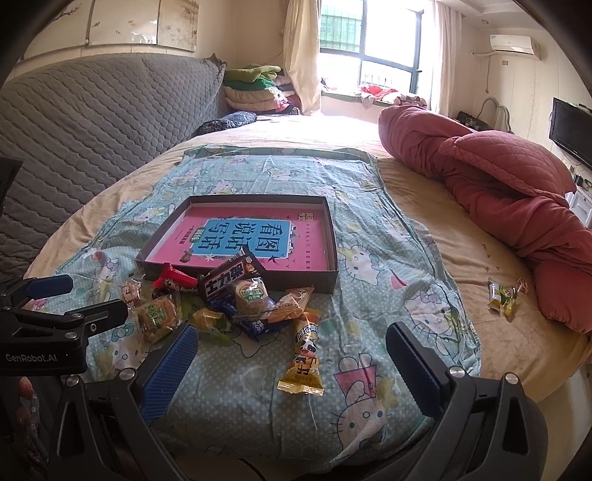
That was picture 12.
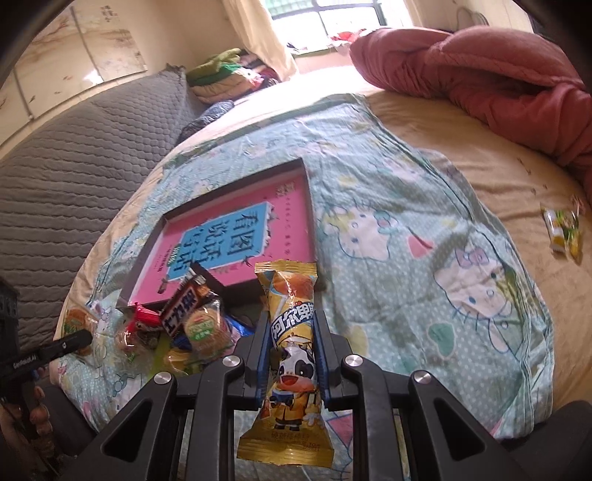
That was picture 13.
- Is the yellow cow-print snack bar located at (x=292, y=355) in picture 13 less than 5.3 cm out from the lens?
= no
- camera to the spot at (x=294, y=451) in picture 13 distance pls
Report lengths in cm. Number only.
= 6.3
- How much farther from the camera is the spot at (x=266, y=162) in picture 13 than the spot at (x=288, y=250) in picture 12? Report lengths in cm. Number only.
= 8.5
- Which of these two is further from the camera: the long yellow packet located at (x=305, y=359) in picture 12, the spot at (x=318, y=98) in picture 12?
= spot at (x=318, y=98) in picture 12
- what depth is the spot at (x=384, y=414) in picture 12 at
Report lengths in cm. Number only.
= 17.7
